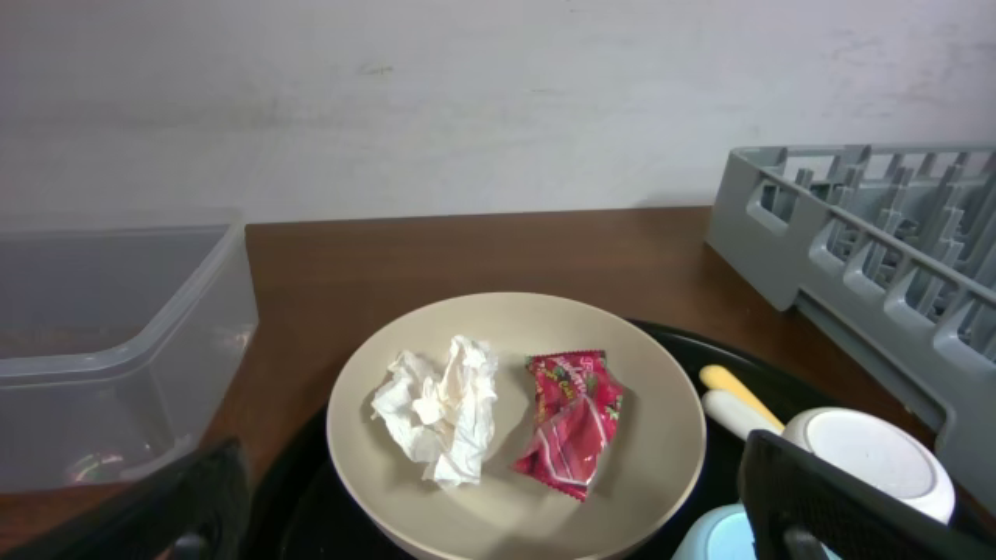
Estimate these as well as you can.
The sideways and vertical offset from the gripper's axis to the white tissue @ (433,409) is 37 millimetres to the left and 116 millimetres down.
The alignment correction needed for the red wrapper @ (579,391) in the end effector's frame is 47 millimetres to the right and 121 millimetres down.
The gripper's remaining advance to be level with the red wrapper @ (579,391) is 173 millimetres.
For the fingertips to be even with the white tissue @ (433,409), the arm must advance 150 millimetres.
